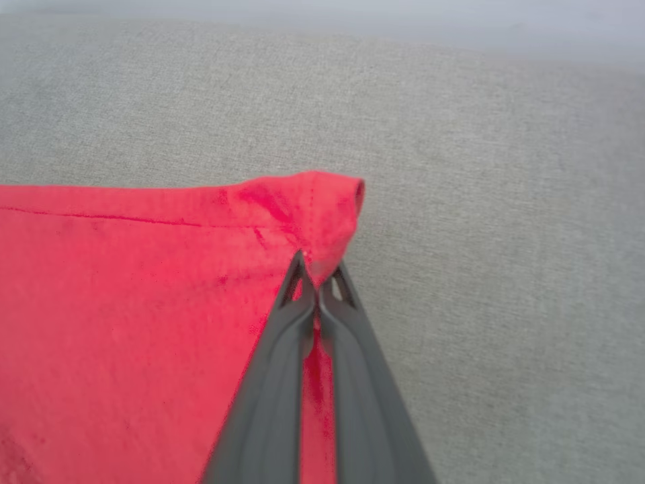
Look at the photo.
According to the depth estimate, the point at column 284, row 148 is 25.7 cm from the camera.
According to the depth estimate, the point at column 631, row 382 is 19.6 cm from the camera.
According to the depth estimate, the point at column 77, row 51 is 32.6 cm from the camera.
